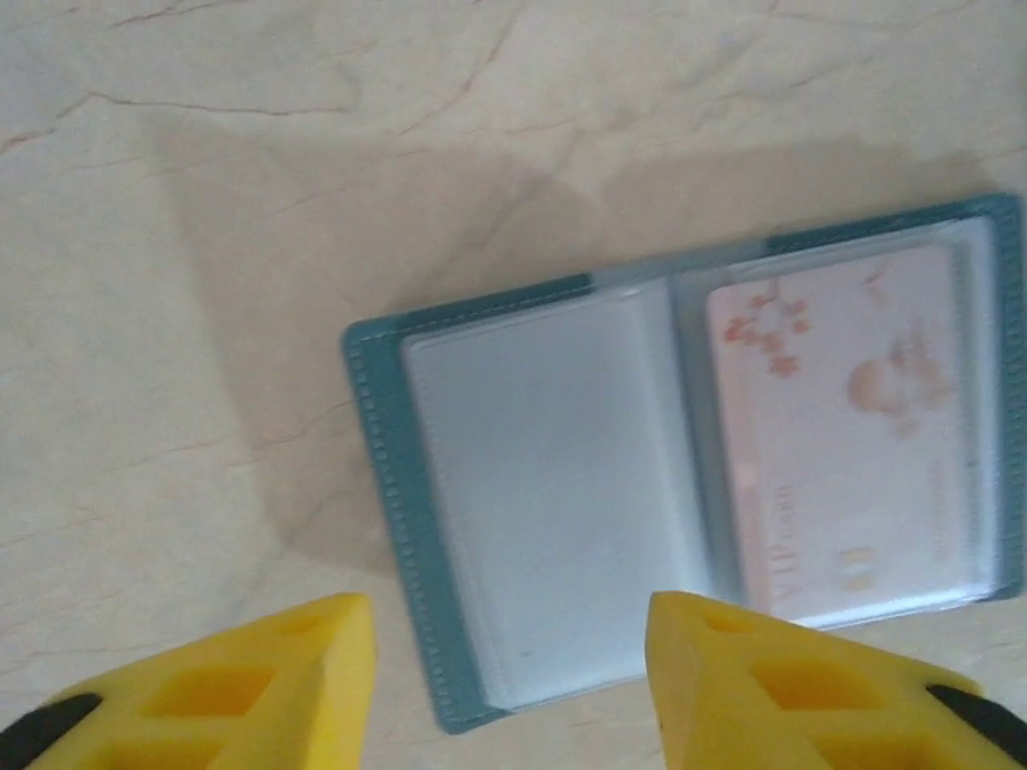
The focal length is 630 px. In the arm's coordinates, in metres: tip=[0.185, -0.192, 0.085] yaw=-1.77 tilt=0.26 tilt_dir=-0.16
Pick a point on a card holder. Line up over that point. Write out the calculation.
Card holder: pixel (551, 424)
Going straight down, the gripper lands at: (509, 493)
Gap right in the picture ≈ 0.009 m
Gap up in the picture ≈ 0.017 m
Picture right, in the arm's axes = (cos(yaw), sin(yaw)) = (cos(-1.77), sin(-1.77)) = (-0.198, -0.980)
Picture up, in the arm's axes = (-sin(yaw), cos(yaw)) = (0.980, -0.198)
Move = gap right × picture right + gap up × picture up = 0.009 × (-0.198, -0.980) + 0.017 × (0.980, -0.198) = (0.015, -0.012) m
New position = tip + move = (0.185, -0.192) + (0.015, -0.012) = (0.200, -0.204) m
Distance to move = √(0.015² + (-0.012)²) = 0.019 m
Already lined up (within 0.02 m)? 0.019 < 0.02, so yes
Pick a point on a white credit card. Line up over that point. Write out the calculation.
White credit card: pixel (843, 409)
Going straight down, the gripper lands at: (509, 493)
Gap right in the picture ≈ 0.078 m
Gap up in the picture ≈ 0.019 m
Picture right, in the arm's axes = (cos(yaw), sin(yaw)) = (cos(-1.77), sin(-1.77)) = (-0.198, -0.980)
Picture up, in the arm's axes = (-sin(yaw), cos(yaw)) = (0.980, -0.198)
Move = gap right × picture right + gap up × picture up = 0.078 × (-0.198, -0.980) + 0.019 × (0.980, -0.198) = (0.003, -0.080) m
New position = tip + move = (0.185, -0.192) + (0.003, -0.080) = (0.188, -0.272) m
Distance to move = √(0.003² + (-0.080)²) = 0.080 m
Already lined up (within 0.02 m)? 0.080 ≥ 0.02, so no
